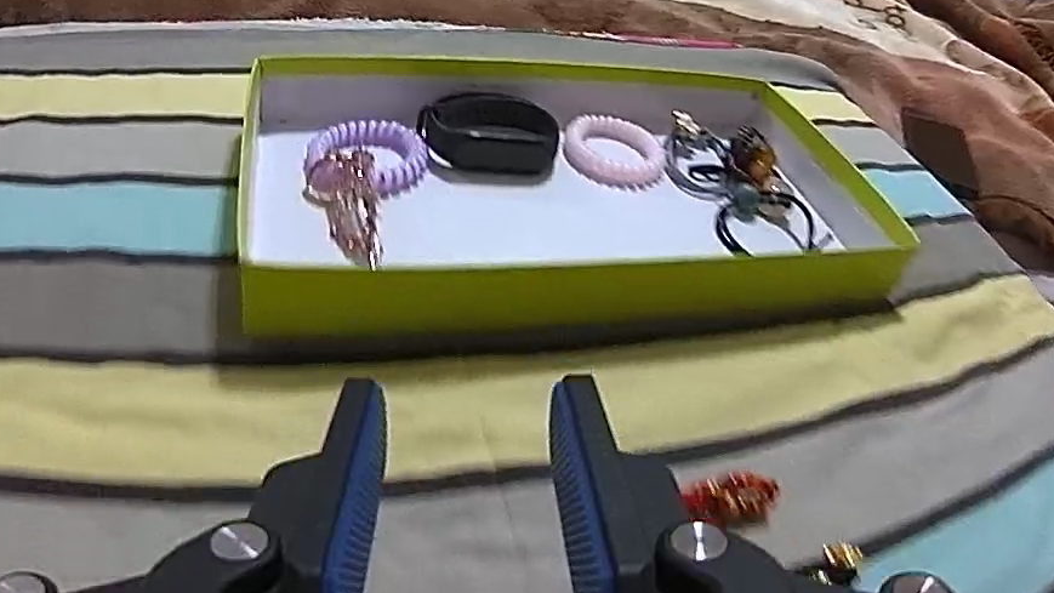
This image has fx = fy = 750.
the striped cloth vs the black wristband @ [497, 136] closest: striped cloth
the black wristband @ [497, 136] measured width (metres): 0.063
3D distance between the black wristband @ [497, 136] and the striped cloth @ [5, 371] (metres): 0.220
